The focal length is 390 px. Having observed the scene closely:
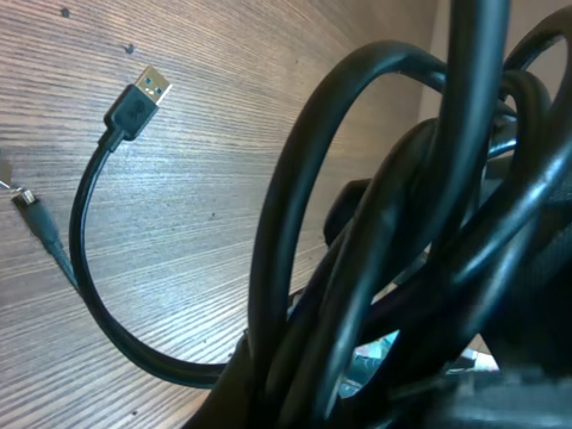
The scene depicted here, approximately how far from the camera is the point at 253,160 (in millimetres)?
349

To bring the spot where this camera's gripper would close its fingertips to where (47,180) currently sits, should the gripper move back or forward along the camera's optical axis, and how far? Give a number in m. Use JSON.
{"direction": "forward", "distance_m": 0.100}

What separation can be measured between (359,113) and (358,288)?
512 millimetres

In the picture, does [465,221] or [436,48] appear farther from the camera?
[436,48]

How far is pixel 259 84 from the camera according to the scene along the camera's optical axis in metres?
0.34

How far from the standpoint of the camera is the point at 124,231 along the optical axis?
243 millimetres

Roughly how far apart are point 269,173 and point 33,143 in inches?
8.67

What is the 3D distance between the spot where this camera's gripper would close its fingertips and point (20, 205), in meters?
0.16

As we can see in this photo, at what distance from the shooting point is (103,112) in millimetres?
215

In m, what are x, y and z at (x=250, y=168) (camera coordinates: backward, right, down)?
(-0.350, -0.032, -0.041)

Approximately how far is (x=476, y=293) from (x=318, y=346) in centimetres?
3.2

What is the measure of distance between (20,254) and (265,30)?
252 mm

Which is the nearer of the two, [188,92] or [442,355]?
[442,355]

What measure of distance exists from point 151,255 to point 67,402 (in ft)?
0.33

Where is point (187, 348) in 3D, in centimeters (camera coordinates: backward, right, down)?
(-32.2, -8.3, 11.3)

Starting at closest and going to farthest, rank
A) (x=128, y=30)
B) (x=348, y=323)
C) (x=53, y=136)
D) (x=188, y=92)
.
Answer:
1. (x=348, y=323)
2. (x=53, y=136)
3. (x=128, y=30)
4. (x=188, y=92)

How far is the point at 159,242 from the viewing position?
270 millimetres

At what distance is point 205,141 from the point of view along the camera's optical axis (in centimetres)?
29.2

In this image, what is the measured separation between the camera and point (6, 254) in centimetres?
18.5

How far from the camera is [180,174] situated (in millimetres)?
276

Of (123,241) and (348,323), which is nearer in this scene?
(348,323)

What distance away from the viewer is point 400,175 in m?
0.07

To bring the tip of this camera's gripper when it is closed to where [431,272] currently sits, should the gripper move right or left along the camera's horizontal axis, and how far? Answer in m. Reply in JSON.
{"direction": "right", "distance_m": 0.031}

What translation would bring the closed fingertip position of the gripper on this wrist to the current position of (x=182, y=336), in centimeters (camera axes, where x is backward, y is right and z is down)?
(-21.7, -8.1, 6.6)

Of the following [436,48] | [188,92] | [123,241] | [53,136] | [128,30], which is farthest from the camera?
[436,48]

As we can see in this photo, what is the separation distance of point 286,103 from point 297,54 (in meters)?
0.05

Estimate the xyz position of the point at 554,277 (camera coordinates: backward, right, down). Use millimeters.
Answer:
(-106, 74, 17)
